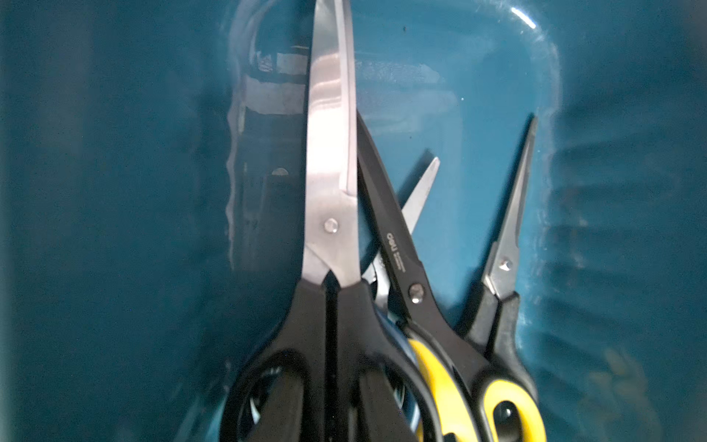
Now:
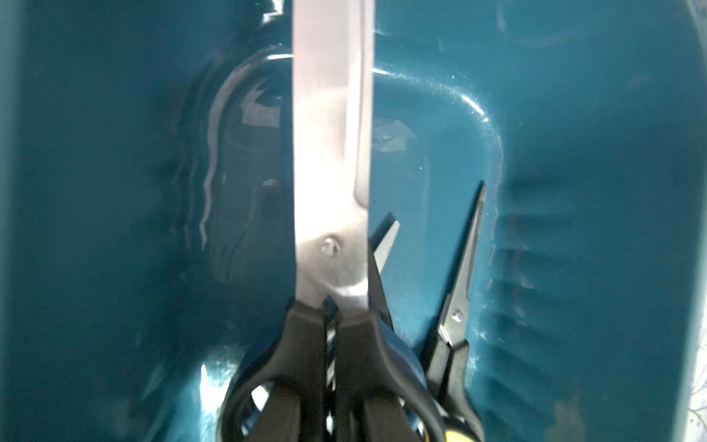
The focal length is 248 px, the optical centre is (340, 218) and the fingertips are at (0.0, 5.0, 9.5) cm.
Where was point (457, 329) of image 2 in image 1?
[505, 279]
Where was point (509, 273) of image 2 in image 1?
[565, 214]
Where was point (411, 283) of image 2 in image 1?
[453, 231]
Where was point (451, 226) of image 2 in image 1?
[497, 163]
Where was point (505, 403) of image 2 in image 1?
[561, 360]
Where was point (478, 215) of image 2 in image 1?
[529, 152]
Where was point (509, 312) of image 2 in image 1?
[566, 258]
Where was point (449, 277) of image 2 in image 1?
[495, 223]
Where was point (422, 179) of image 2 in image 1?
[463, 111]
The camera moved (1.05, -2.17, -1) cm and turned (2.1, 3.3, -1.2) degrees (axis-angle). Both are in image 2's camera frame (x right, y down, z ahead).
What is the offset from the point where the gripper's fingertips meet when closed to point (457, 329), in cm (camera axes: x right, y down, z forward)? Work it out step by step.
In image 1: (505, 279)
Lens distortion: small
Without the rotation = (505, 279) rotated by (-2.1, -3.3, 1.2) degrees = (485, 290)
Disparity in y = 290 - 329 = -39 px
Pixels from centre = 290 - 218 = 72 px
Depth = (focal length * move down - pixels from centre * move ahead) / disparity = (248 * (-2.17) - 72 * (-1)) / (-39) = (-538.16 - (-72)) / (-39) = -466.16 / (-39) = 12.0 cm
Right of the camera: about 5.6 cm
Down from the camera: about 5.0 cm
From the fingertips = (right, down, depth) - fingertips = (5.6, 5.0, 12.0) - (0.0, 5.0, 9.5) = (5.6, 0.0, 2.5) cm
Is that point where the fingertips would close? no
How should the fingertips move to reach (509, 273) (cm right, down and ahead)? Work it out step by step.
In image 1: (565, 214)
Lens distortion: small
Without the rotation = (565, 214) rotated by (-2.1, -3.3, 1.2) degrees = (540, 227)
Disparity in y = 227 - 273 = -46 px
Pixels from centre = 227 - 218 = 9 px
Depth = (focal length * move down - pixels from centre * move ahead) / disparity = (248 * (-2.17) - 9 * (-1)) / (-46) = (-538.16 - (-9)) / (-46) = -529.16 / (-46) = 11.5 cm
Right of the camera: about 7.9 cm
Down from the camera: about 2.4 cm
From the fingertips = (right, down, depth) - fingertips = (7.9, 2.4, 11.5) - (0.0, 5.0, 9.5) = (7.9, -2.6, 2.0) cm
Is that point where the fingertips would close? no
